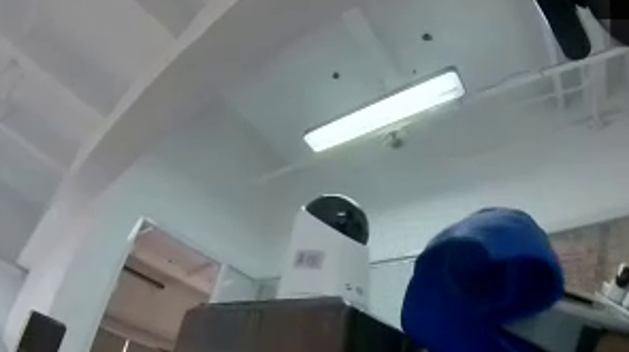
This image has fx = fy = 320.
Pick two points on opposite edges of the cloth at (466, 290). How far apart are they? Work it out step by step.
Actual span: about 7.3 cm
Edge pixels: (413, 275), (540, 311)
Span in the image = sqrt((540 - 413)^2 + (311 - 275)^2) = 132 px
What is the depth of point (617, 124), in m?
2.300
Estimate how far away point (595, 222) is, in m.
2.143
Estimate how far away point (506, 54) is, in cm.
240.1
